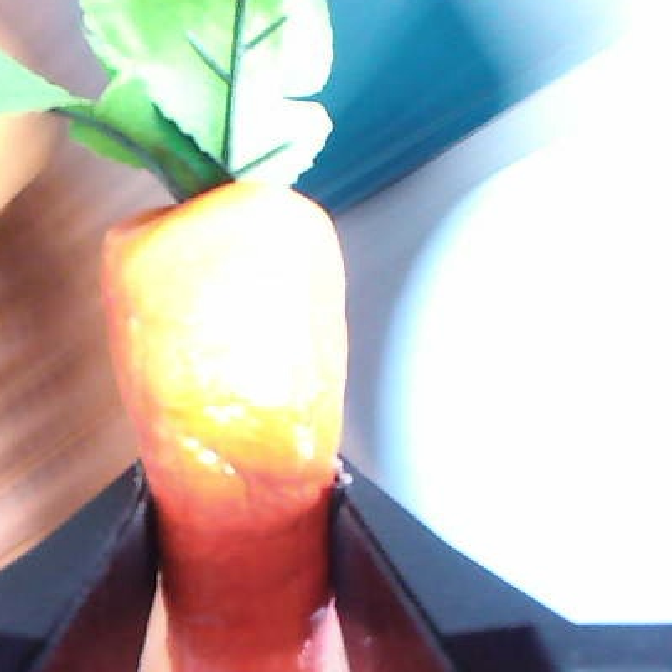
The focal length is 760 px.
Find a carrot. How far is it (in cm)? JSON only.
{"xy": [223, 284], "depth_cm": 10.0}
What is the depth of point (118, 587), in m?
0.10
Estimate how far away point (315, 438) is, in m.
0.11
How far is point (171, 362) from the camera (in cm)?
10.1
